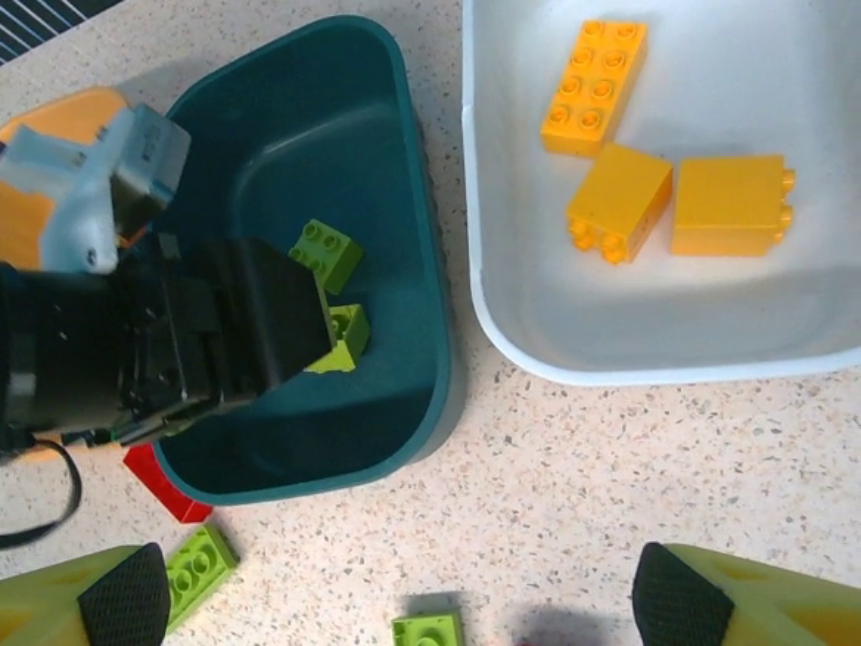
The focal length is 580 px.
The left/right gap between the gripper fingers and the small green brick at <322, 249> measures 42 millimetres left.
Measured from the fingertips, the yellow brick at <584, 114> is 257 millimetres away.
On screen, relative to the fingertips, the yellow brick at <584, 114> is higher.
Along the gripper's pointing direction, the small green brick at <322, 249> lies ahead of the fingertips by 252 millimetres.
